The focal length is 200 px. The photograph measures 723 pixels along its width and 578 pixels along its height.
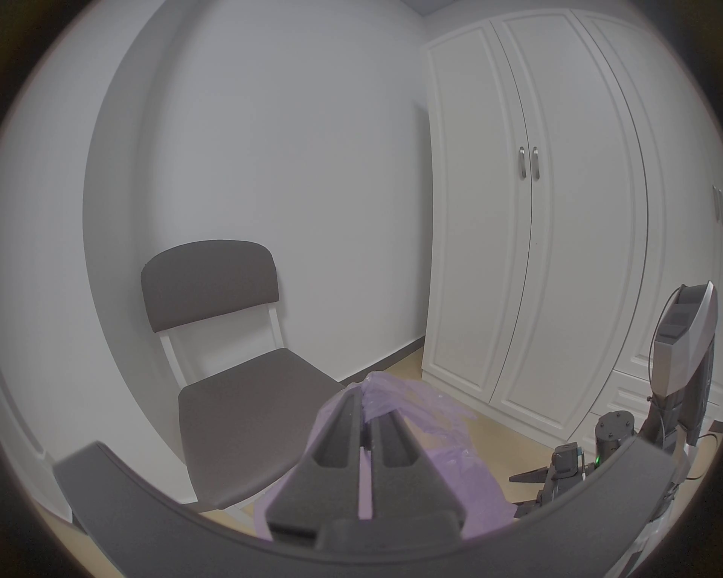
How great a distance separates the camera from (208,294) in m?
0.438

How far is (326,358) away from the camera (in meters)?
0.857

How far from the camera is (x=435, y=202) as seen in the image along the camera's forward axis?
2.473 feet

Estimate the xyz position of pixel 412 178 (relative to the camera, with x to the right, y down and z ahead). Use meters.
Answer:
(0.279, -0.604, 0.951)

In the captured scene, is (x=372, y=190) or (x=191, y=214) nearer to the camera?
(x=191, y=214)

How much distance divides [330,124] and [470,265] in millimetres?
786

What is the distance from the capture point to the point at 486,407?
723 mm

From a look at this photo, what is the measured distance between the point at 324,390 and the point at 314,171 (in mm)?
715

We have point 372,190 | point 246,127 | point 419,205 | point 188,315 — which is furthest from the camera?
point 419,205

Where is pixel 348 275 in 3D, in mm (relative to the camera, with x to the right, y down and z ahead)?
(-56, -60, 838)

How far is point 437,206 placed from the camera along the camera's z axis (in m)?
0.756

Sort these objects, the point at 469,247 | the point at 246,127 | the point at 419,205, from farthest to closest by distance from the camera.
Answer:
the point at 419,205 > the point at 469,247 > the point at 246,127

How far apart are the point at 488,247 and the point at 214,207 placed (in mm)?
929

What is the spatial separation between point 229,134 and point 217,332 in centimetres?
64.1

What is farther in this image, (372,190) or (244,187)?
(372,190)

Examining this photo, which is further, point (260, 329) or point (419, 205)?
point (419, 205)

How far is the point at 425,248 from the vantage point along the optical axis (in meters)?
1.141

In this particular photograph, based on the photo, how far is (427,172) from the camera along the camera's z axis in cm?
101.7

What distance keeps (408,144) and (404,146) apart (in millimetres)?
44

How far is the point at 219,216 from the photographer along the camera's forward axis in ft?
1.608

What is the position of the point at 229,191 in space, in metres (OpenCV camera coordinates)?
(-0.405, -0.302, 0.488)

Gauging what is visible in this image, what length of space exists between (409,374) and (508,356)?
1.961 ft

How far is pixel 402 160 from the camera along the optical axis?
2.885ft
